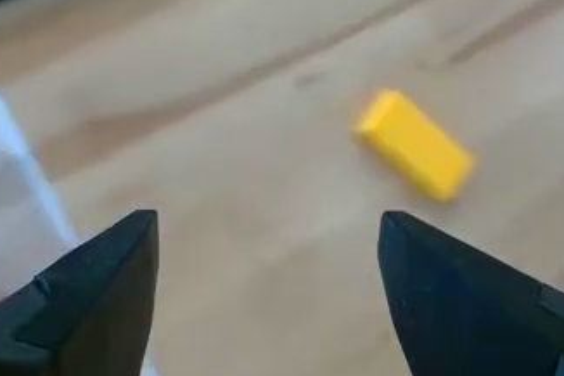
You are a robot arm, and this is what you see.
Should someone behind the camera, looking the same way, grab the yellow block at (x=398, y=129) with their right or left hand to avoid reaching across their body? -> right
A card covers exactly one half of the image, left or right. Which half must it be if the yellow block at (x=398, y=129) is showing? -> left
